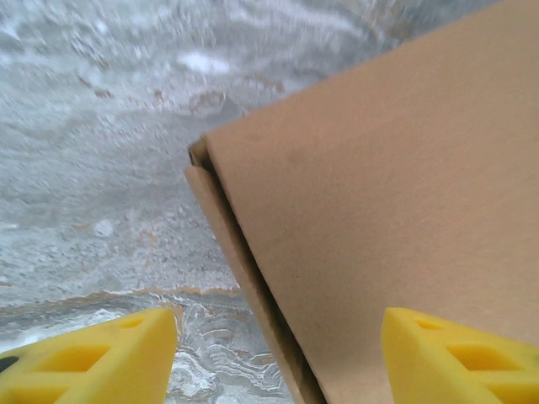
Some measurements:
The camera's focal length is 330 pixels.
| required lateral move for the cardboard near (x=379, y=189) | Right |
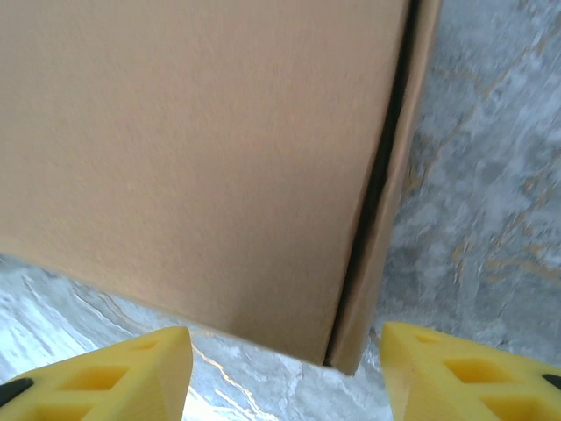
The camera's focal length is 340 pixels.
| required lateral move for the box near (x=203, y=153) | Left |
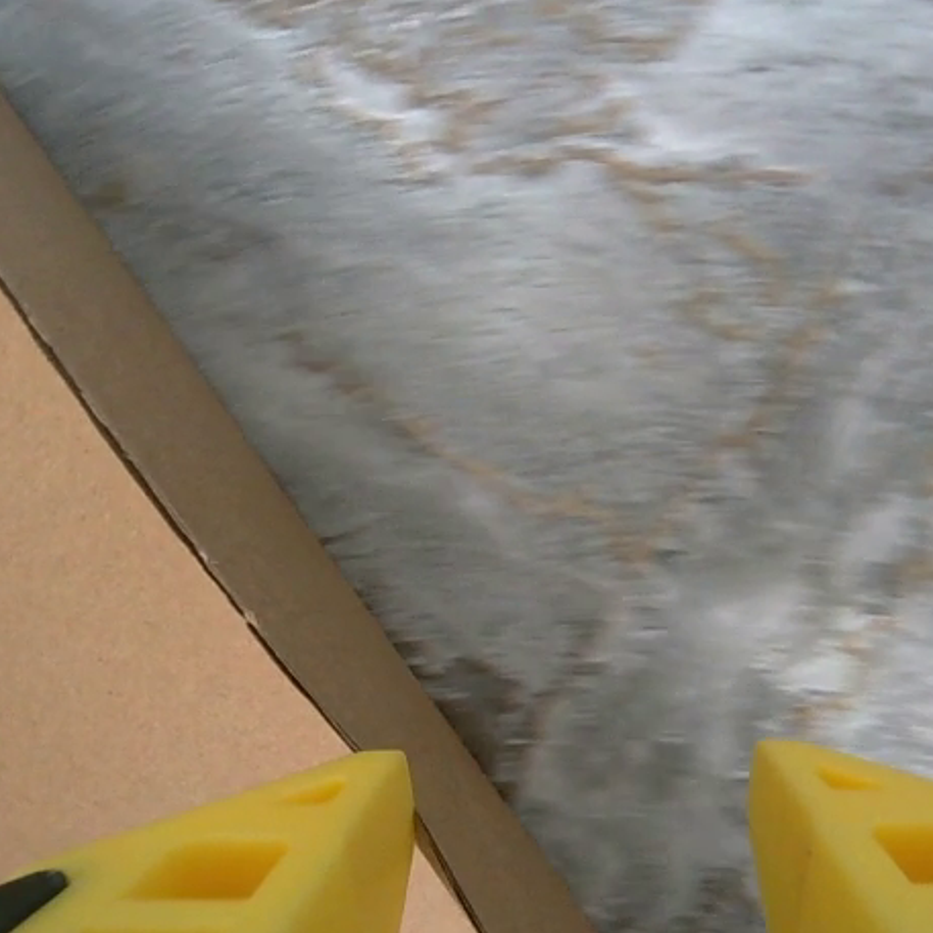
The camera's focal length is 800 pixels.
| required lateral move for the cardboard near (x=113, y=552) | Left |
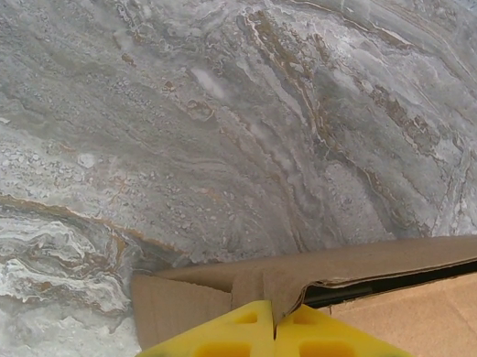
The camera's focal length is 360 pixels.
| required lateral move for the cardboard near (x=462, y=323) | Right |
